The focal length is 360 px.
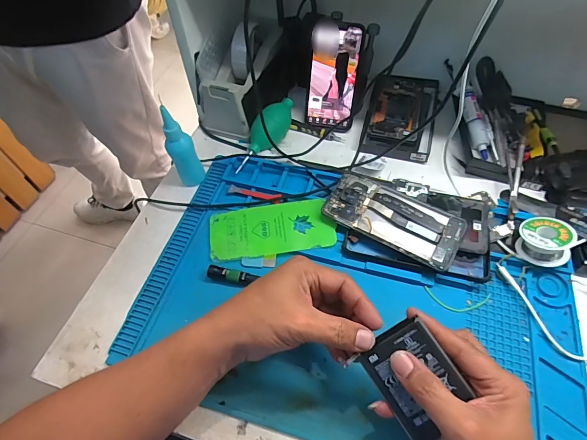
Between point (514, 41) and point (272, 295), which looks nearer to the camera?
point (272, 295)

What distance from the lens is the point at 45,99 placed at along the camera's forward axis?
721 millimetres

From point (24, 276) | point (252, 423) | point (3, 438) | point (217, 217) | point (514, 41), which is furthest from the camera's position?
point (24, 276)

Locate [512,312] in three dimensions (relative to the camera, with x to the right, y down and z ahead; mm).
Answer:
(245, 104, 403)

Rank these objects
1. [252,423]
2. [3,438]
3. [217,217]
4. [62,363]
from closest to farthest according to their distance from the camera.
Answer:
[3,438], [252,423], [62,363], [217,217]

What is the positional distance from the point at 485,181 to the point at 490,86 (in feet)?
0.489

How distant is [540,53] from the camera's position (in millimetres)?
546

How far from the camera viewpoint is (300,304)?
0.303m

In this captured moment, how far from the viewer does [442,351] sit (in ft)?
0.971

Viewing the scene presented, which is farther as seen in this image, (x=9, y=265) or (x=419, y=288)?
(x=9, y=265)

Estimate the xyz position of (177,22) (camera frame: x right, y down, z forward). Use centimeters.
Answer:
(-14.6, -24.9, 45.3)

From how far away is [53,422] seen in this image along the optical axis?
0.912 ft

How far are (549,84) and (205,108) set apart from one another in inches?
21.26

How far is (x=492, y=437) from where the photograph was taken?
250 mm

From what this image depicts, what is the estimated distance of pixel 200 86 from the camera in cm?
51.9

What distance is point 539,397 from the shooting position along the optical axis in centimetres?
35.1

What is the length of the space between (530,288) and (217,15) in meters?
0.538

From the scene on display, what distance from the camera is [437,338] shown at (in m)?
0.298

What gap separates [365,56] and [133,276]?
0.436 meters

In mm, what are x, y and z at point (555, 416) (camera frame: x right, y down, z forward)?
(249, 187, 341)

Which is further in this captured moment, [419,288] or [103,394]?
[419,288]

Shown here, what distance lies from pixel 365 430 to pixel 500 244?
26.9cm

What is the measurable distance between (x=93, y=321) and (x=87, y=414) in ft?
0.468
